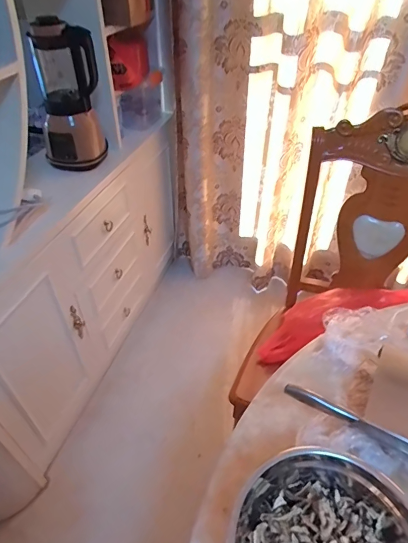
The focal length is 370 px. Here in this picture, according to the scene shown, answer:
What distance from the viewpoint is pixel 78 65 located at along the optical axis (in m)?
1.070

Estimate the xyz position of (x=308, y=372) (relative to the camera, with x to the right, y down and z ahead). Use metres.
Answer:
(0.199, 0.193, 0.712)

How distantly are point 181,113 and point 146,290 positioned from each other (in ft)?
2.536

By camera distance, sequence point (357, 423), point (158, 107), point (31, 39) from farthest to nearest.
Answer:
1. point (158, 107)
2. point (31, 39)
3. point (357, 423)

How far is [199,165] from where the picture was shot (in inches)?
62.14

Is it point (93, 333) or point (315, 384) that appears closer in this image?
point (315, 384)

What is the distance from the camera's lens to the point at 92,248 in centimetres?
119.7

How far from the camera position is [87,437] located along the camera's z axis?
53.85 inches

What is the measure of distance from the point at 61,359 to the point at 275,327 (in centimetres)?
72.6

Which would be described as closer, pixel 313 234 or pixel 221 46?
pixel 221 46

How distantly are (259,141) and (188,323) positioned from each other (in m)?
0.862

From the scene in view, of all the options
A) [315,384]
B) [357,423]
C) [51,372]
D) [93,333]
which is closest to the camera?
[357,423]

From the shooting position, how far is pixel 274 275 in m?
1.952

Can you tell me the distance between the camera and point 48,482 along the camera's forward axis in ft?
4.119

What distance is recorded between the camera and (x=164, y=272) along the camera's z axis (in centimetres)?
199.7

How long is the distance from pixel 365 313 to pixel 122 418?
1.018 meters

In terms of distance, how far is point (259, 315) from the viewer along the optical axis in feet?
6.530

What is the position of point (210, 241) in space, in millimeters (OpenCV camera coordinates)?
(34, -150, 1857)

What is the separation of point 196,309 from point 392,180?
3.507ft

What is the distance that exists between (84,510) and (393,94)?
1.739 m

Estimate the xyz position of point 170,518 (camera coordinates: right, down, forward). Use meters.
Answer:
(-0.112, 0.818, 1.228)

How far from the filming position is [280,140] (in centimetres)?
138.0

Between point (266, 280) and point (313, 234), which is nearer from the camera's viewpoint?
point (313, 234)
